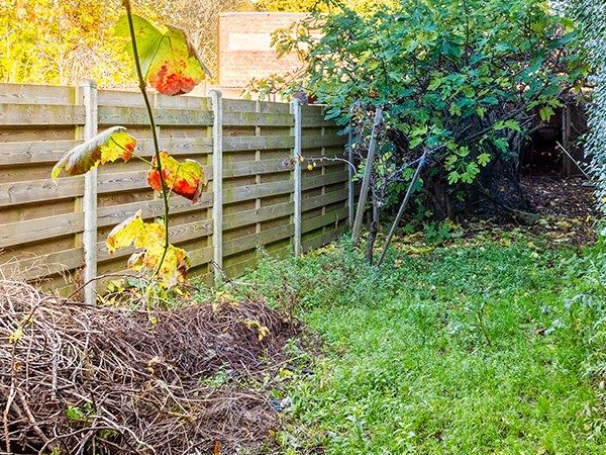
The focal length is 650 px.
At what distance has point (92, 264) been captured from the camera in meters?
4.30

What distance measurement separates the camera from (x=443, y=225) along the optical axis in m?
6.97

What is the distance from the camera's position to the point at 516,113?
6856 mm

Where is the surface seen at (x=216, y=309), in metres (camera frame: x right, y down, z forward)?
(-0.51, 0.48, 4.34)

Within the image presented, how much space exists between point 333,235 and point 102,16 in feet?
18.3

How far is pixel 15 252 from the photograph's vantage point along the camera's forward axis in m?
3.84

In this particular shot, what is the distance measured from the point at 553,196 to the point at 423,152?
2.95m

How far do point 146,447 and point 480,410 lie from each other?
1.46m

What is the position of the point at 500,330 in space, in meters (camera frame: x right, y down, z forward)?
(1.25, 0.61, 4.05)

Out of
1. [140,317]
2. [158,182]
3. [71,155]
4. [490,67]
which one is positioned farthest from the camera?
[490,67]

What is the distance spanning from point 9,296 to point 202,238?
2.26 m

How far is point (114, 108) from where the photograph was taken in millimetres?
4237

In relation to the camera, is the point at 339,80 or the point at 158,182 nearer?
the point at 158,182

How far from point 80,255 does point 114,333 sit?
3.67 ft

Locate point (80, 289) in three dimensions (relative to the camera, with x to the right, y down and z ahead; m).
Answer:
(-1.30, 0.32, 4.18)

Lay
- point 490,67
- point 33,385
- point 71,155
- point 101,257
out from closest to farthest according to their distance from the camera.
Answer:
point 71,155, point 33,385, point 101,257, point 490,67

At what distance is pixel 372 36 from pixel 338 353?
3.79 metres

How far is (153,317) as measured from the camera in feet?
11.5

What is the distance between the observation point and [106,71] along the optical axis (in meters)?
11.9

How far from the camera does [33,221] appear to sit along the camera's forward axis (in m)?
3.90

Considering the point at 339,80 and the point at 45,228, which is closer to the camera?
the point at 45,228

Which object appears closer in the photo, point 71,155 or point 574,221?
point 71,155

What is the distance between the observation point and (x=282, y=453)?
9.72ft
